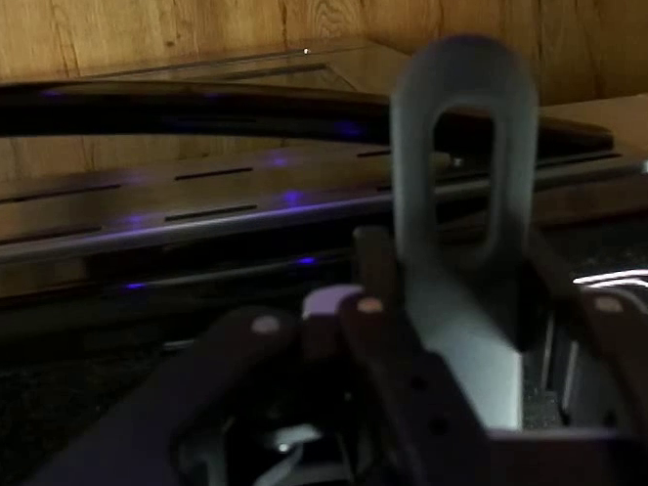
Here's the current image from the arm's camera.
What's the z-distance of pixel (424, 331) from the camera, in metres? about 0.161 metres
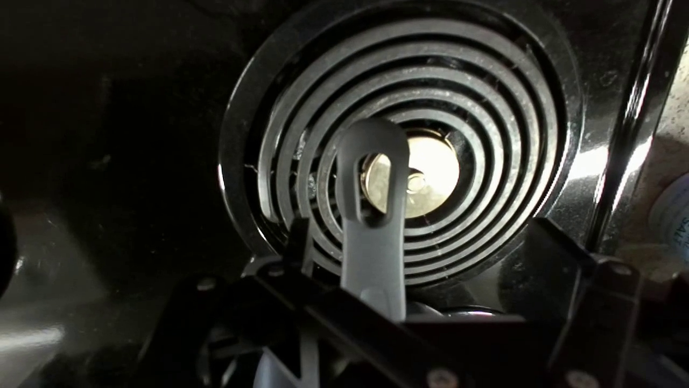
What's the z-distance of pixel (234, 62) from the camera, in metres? about 0.207 metres
